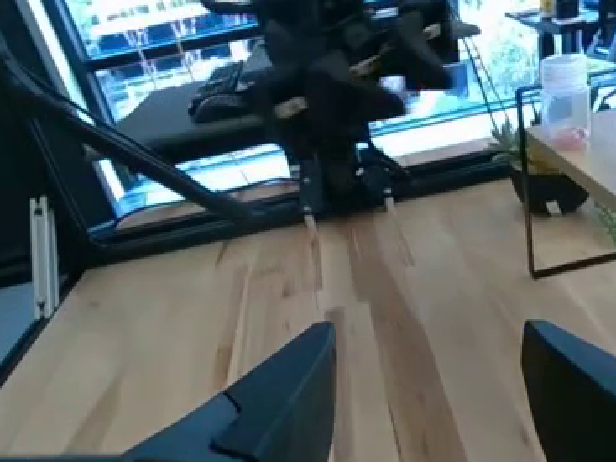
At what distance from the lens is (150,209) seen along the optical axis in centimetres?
89.3

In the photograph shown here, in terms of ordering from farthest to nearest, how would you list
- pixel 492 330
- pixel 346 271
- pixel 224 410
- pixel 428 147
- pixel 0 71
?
1. pixel 428 147
2. pixel 0 71
3. pixel 346 271
4. pixel 492 330
5. pixel 224 410

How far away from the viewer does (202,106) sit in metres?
1.099

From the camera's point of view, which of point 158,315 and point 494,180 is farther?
point 494,180

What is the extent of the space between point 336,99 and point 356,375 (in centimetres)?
22.1

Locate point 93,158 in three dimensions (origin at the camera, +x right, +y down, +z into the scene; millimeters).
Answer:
(-285, -97, 783)

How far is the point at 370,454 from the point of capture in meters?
0.360

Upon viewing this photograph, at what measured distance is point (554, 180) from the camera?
0.564 metres

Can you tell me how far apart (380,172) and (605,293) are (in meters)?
0.352

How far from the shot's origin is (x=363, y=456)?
0.362 metres

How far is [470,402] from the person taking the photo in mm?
376

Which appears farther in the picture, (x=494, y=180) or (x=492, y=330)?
(x=494, y=180)

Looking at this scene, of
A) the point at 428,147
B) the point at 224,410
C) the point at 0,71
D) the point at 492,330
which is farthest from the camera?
the point at 428,147

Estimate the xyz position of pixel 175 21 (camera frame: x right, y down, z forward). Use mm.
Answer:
(-719, -1161, 3176)

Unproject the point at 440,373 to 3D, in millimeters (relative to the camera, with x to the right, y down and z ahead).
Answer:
(103, 111, 411)

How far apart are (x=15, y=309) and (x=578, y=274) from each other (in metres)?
0.641

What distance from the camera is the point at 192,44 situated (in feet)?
10.572

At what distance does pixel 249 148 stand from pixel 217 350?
2.045 feet

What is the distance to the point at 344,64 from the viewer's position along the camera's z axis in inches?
17.11

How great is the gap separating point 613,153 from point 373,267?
28.7 centimetres

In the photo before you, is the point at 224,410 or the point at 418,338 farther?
the point at 418,338

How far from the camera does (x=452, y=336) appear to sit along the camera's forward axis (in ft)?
1.463

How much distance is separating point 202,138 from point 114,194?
0.258 metres
